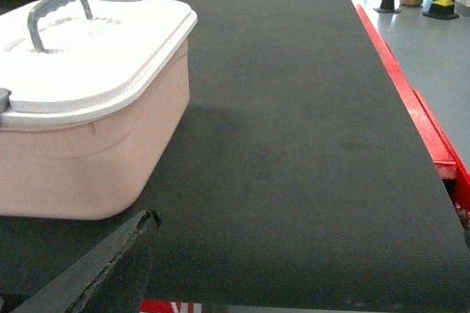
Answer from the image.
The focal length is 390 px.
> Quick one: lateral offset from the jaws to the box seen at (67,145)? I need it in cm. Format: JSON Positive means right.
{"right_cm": -18.9}
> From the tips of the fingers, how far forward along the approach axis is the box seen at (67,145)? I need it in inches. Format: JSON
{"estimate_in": 7.9}
